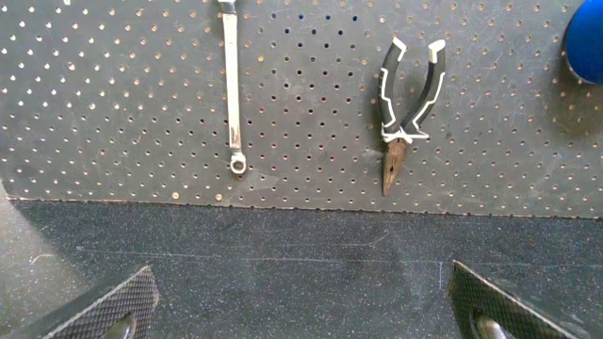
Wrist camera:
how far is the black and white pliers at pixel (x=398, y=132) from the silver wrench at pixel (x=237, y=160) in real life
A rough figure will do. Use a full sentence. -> In the real scene, the silver wrench at pixel (x=237, y=160) and the black and white pliers at pixel (x=398, y=132) are separated by 173 mm, point to point.
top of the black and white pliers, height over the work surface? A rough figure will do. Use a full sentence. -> The top of the black and white pliers is 185 mm above the work surface.
